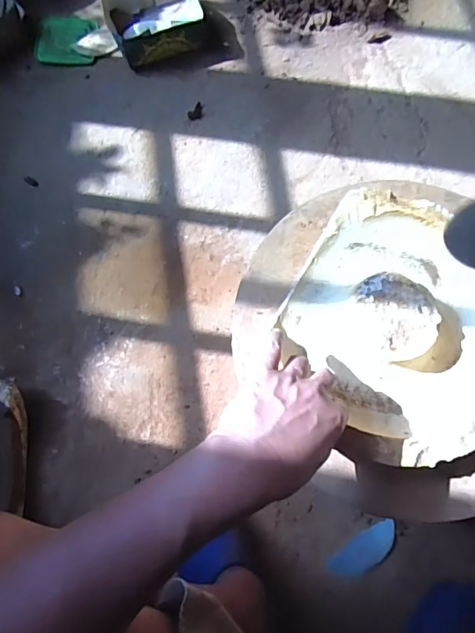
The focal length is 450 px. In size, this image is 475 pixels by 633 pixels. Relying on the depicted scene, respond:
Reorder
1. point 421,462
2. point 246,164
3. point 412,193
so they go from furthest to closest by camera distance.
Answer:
point 246,164, point 412,193, point 421,462

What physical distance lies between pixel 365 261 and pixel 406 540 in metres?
0.462

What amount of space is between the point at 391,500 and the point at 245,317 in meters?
0.251

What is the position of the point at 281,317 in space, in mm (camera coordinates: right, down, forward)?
(48, 1, 487)

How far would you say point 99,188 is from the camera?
89.9cm

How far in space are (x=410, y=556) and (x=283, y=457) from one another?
51.6 centimetres

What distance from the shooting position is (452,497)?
0.470m

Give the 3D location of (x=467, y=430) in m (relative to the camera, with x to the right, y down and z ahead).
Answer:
(0.218, 0.108, 0.426)

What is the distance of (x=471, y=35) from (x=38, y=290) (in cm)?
108.4

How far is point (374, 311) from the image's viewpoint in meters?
0.455

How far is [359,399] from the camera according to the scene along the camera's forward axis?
464 mm

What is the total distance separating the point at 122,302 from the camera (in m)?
0.823

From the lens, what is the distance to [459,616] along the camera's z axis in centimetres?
66.1

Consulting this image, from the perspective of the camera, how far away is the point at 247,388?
1.176 ft

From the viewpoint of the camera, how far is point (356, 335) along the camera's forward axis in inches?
19.08

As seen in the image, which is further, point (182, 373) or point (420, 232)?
point (182, 373)

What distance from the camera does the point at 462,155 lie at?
0.918m

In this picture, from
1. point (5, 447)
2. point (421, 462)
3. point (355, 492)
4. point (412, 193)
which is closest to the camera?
point (421, 462)

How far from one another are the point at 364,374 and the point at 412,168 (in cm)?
60.7

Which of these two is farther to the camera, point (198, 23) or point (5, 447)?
point (198, 23)

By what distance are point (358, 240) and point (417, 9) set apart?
0.855 meters

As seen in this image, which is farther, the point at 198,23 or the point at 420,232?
the point at 198,23

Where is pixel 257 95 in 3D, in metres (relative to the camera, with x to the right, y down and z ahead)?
(0.044, -0.479, 0.972)
